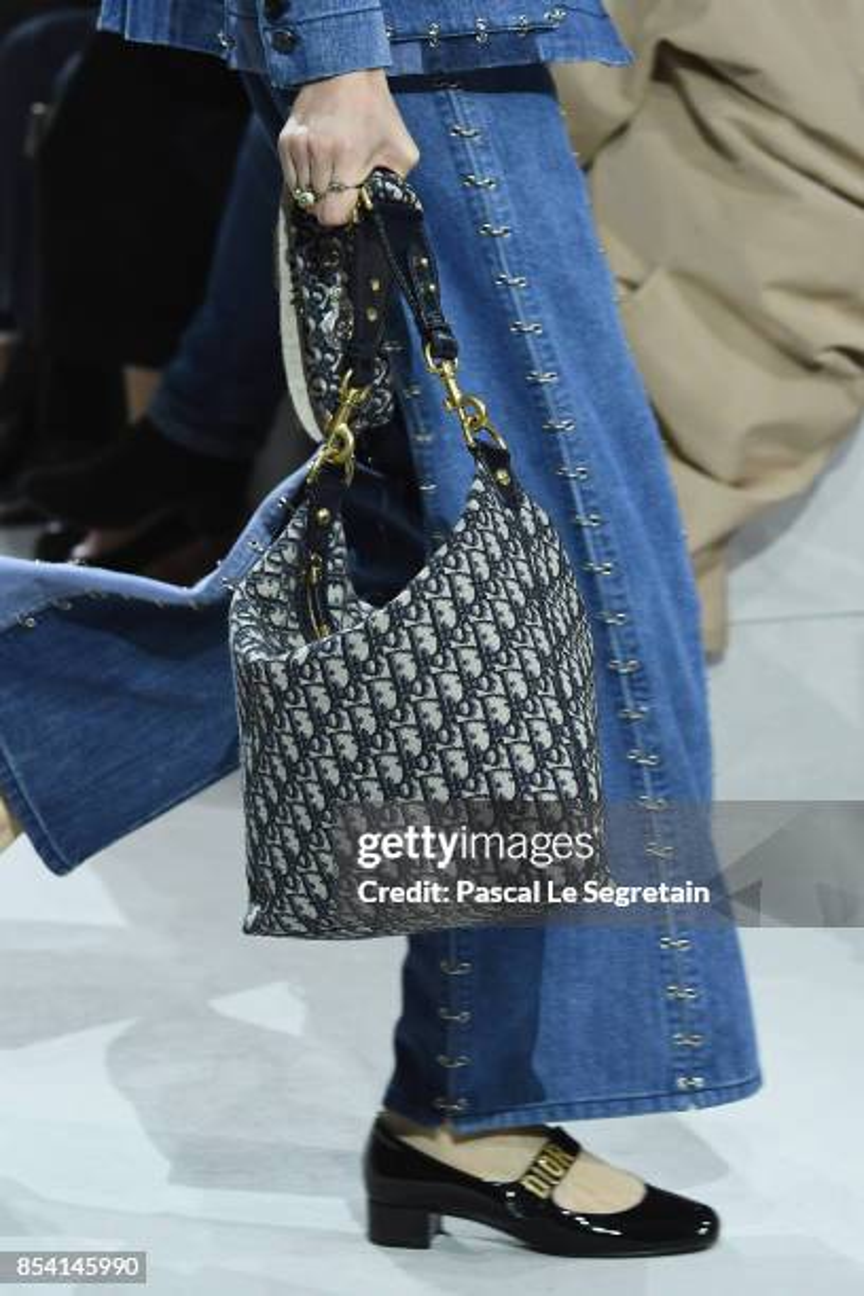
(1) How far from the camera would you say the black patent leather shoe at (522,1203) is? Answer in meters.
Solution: About 2.62 m
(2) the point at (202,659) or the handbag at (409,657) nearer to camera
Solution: The handbag at (409,657)
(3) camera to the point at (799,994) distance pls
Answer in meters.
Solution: About 3.17 m
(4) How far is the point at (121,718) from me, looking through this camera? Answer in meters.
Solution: About 2.71 m
